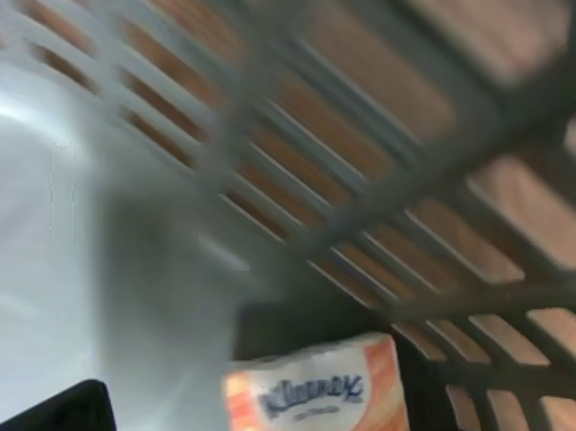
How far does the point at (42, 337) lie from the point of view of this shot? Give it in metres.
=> 0.169 metres.
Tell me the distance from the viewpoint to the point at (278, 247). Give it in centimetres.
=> 18.1 centimetres.
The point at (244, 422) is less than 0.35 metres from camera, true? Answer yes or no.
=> Yes.
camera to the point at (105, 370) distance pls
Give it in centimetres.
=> 17.1 centimetres.
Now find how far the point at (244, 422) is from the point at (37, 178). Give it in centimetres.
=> 10.0 centimetres.
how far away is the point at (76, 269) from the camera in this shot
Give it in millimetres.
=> 174 millimetres.
